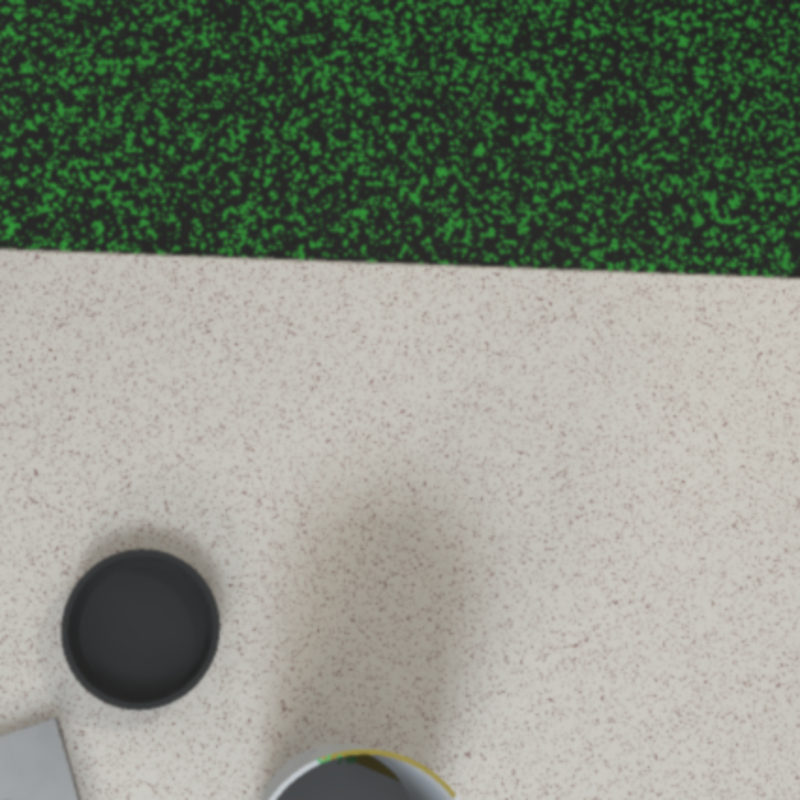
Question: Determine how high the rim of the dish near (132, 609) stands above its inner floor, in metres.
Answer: ~0.014m

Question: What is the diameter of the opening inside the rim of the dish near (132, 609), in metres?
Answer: ~0.076m

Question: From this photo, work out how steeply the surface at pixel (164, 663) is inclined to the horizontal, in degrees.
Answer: ~0 degrees

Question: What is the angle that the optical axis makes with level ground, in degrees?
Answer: ~77 degrees

